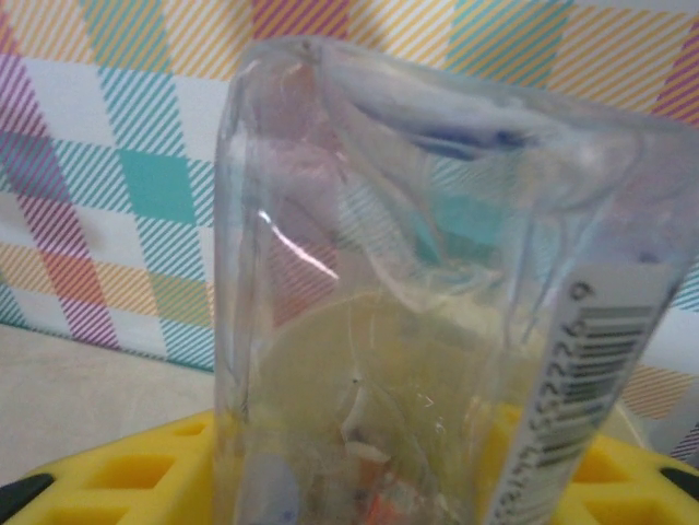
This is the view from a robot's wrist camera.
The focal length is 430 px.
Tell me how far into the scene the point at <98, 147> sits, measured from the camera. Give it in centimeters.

49.2cm.

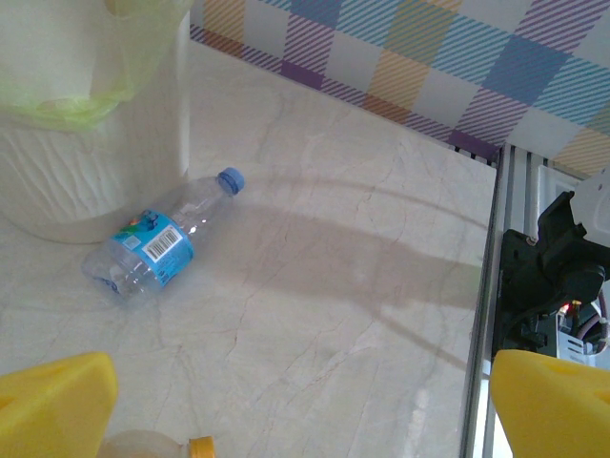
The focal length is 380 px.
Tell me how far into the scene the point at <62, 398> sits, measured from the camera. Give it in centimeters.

7.2cm.

